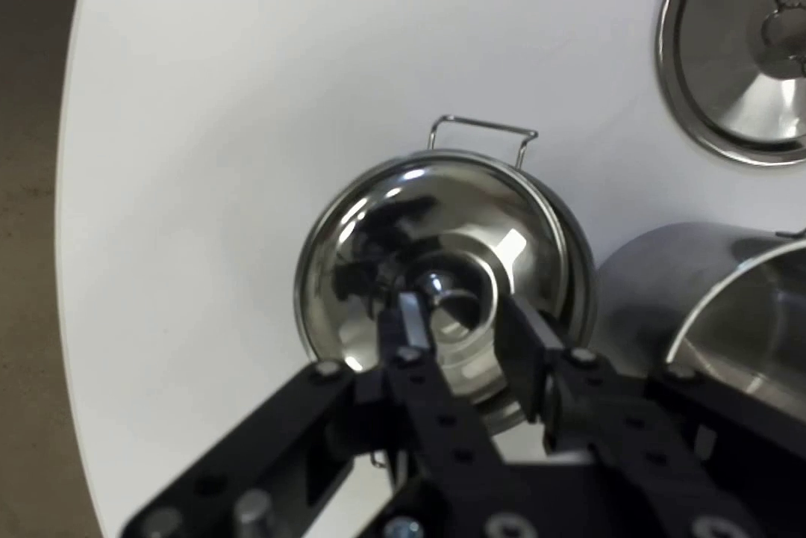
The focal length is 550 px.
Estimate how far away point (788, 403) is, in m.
0.221
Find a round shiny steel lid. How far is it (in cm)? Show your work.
Position in the image: (440, 226)
Edges: (310, 233), (565, 302)
Apparent span = √((565 − 310)² + (302 − 233)²) = 264 px
Actual span ≈ 8.8 cm
Depth = focal length × actual span / apparent span = 550 × 8.8 / 264 = 18.3 cm
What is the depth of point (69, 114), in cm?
21.1
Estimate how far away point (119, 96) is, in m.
0.210
